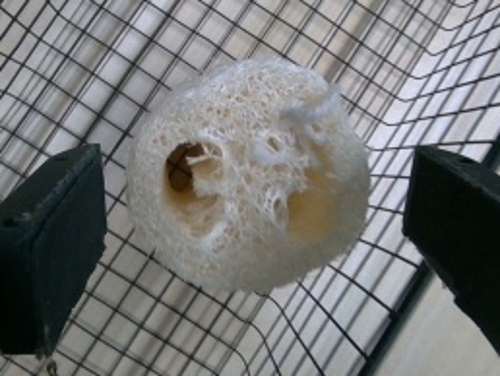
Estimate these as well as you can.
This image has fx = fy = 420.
Q1. Planning a pinch grasp on the loofah sponge @ (249, 175): how wide is it, in millimeters? Digits only.
A1. 57

Q2. If I'm looking through this camera, how far away is the loofah sponge @ (249, 175), in millimeters? Digits only.
A2. 103

